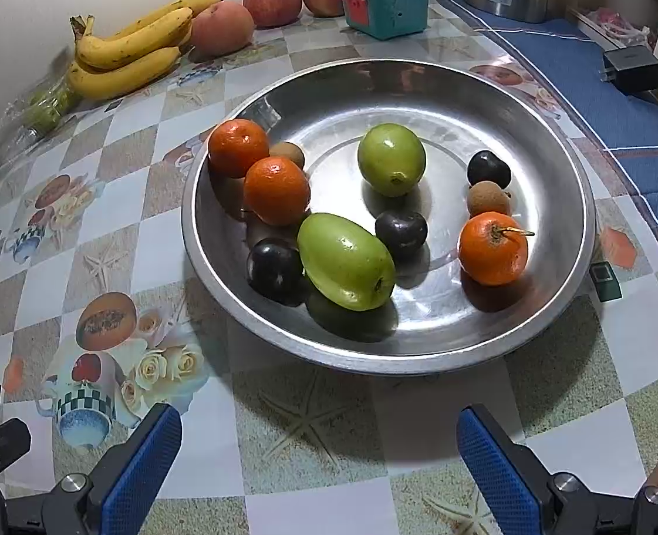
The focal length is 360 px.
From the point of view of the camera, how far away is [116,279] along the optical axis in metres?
0.21

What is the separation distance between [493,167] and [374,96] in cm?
11.4

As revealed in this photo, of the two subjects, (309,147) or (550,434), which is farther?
(309,147)

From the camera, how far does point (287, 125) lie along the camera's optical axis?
0.816 ft

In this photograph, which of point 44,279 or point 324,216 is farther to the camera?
point 44,279

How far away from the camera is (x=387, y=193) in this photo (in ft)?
0.65

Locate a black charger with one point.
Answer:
(633, 69)

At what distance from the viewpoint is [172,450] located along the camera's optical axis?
95 millimetres

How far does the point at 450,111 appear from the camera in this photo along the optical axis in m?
0.24

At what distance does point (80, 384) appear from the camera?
6.93 inches

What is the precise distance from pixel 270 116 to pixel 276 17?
0.24 meters

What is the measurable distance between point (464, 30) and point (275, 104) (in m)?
0.27

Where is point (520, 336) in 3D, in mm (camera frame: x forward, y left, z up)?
(130, -78, -26)

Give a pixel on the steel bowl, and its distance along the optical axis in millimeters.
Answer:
[546,138], 191 millimeters

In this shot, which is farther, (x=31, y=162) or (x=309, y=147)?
(x=31, y=162)

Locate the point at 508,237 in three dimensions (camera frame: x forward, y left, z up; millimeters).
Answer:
(155, -84, 16)

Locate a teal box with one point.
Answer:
[386, 2]

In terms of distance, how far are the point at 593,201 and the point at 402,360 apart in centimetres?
14.3

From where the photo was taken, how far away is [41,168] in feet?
1.04

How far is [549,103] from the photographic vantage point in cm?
25.0
